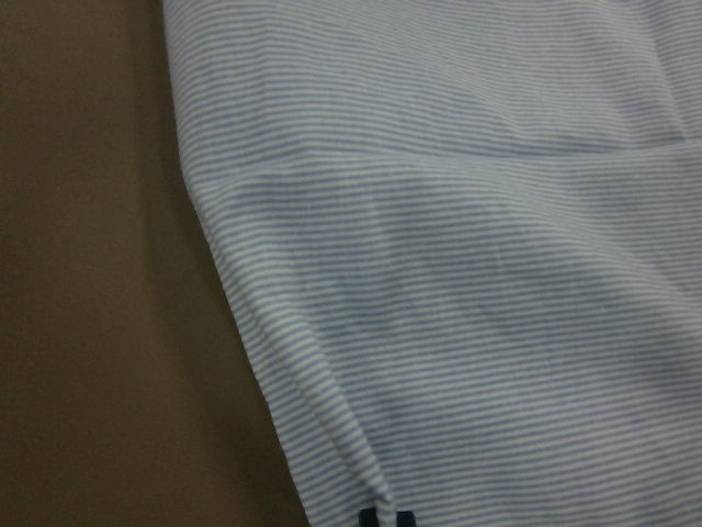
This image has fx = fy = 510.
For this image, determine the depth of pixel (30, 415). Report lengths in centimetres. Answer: 15.0 centimetres.
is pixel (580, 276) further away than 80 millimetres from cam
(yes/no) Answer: Yes.
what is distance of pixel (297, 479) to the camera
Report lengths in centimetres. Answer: 15.9 centimetres.
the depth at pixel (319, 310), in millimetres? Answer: 168 millimetres.
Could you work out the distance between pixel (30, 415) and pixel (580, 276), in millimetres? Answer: 191 millimetres.
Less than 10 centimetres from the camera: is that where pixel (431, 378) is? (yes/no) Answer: No.
